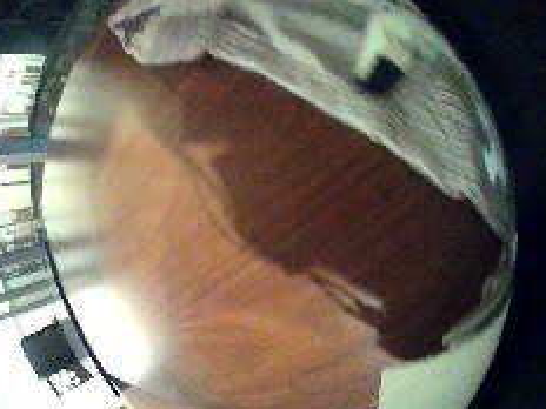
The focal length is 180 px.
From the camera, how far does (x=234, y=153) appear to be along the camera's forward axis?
87 mm

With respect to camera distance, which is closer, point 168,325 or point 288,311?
point 288,311

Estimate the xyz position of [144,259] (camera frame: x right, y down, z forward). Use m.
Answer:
(-0.097, 0.042, 0.107)

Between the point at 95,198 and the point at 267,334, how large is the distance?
0.21 m

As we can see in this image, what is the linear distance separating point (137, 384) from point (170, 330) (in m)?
0.24

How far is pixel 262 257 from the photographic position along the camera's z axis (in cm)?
8.5

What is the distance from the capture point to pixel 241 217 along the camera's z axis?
87 millimetres

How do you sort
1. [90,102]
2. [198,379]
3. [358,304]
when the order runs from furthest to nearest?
[90,102], [198,379], [358,304]

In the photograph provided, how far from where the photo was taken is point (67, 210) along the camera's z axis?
0.16 meters

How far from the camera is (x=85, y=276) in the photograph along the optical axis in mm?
147

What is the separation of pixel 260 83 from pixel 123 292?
21.1cm

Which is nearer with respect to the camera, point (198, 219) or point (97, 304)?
point (198, 219)

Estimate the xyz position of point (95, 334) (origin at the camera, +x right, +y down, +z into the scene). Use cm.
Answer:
(-33.8, 26.8, 16.6)

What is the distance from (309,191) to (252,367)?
0.372 ft

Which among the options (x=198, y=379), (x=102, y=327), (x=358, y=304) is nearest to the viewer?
(x=358, y=304)

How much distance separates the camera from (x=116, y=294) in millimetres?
124

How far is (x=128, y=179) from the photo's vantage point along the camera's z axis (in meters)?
0.11

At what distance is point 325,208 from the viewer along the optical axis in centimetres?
7.8

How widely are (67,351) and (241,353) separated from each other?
6140 millimetres

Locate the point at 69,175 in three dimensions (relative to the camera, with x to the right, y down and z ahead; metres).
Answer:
(-0.290, -0.064, 0.147)

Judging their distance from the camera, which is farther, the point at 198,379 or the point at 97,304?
the point at 97,304

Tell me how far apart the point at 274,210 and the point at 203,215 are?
0.04m

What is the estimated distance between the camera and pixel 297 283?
8.2 centimetres
